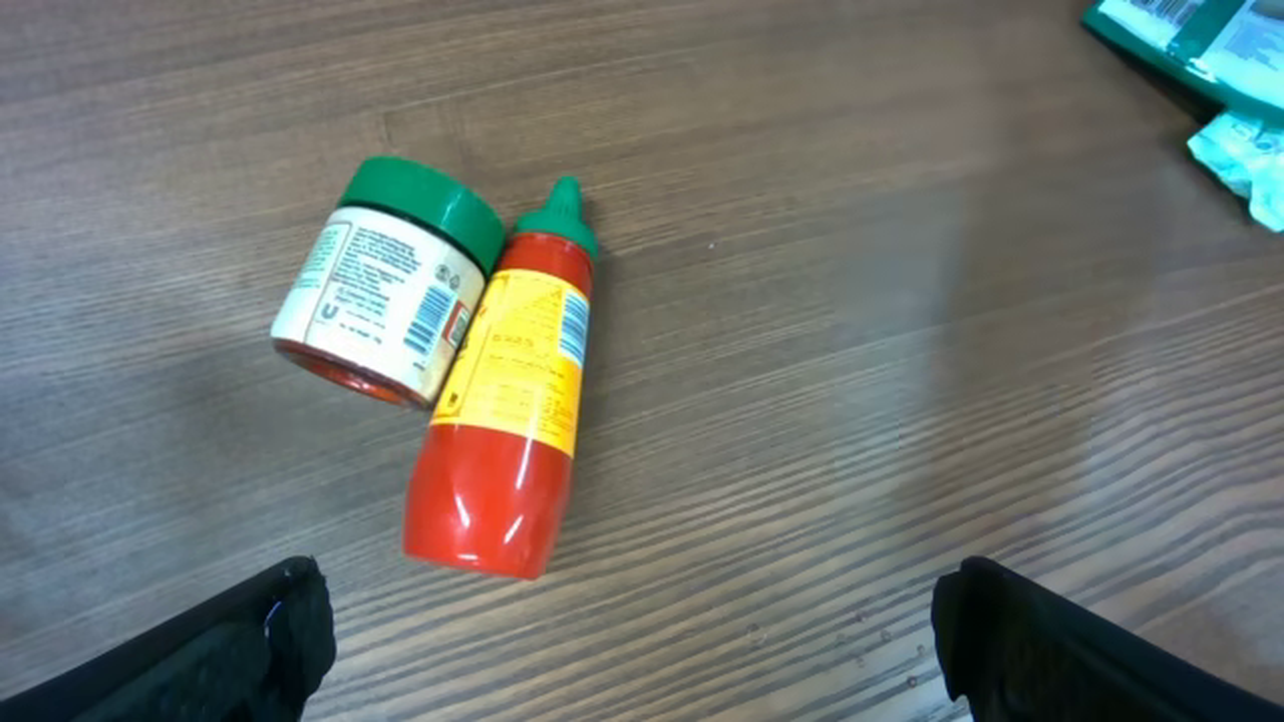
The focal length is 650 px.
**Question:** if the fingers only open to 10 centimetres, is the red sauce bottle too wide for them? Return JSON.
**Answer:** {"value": false}

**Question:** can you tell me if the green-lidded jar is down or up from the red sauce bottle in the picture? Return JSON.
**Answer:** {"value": "up"}

